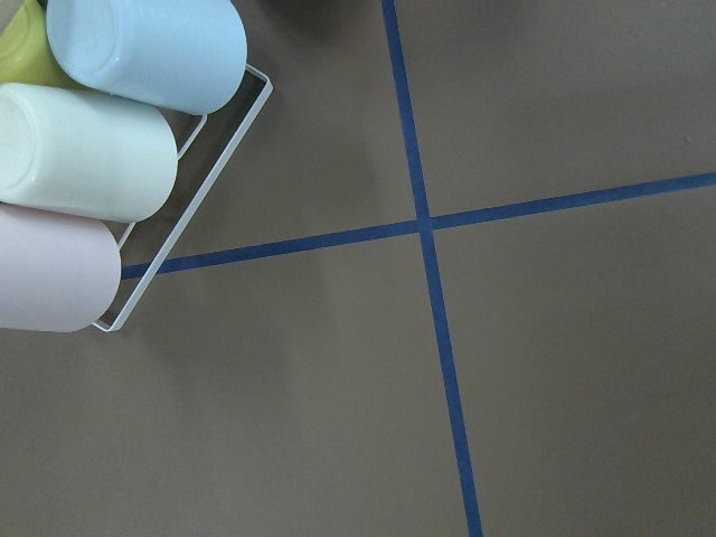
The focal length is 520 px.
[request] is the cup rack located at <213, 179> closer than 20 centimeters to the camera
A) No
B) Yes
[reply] A
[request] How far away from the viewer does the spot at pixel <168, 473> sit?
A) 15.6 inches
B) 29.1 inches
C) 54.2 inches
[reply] A
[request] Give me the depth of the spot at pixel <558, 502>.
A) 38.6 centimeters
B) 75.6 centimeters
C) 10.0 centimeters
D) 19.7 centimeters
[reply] A
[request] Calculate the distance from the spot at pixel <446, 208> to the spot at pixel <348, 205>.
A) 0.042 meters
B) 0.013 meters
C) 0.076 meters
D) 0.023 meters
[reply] C
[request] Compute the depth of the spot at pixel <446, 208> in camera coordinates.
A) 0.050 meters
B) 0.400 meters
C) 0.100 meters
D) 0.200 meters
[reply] B
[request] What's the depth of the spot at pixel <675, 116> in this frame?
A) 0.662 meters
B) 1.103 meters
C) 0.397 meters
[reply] C
